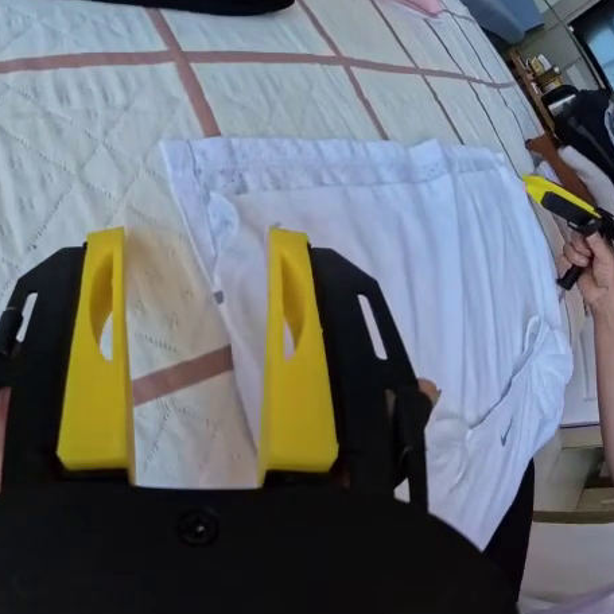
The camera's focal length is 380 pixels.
Estimate how far the surface at (117, 140) lies from the surface at (143, 329) in the physical scene. Use a full sentence.

The vector from the surface at (143, 329) to the surface at (117, 140) has a length of 10.5 cm.

Compute the depth of the surface at (117, 140) in camera coordinates. Use a full sentence.

Looking through the camera, the surface at (117, 140) is about 17.4 cm away.

Calculate the distance from the surface at (22, 423) to the surface at (84, 109). Use a full sentence.

The 3D distance between the surface at (22, 423) and the surface at (84, 109) comes to 18.2 cm.

How far away from the viewer does the surface at (189, 383) sit? Use a full sentence.

Judging by eye, the surface at (189, 383) is 17.8 cm from the camera.

Find the distance between the surface at (315, 419) and the camera. Use a full sentence.

Relative to the camera, the surface at (315, 419) sits at a depth of 7.7 cm.

How far off is the surface at (414, 322) from whoever took this picture? Use a full sentence.

The estimated depth of the surface at (414, 322) from the camera is 29.6 cm.

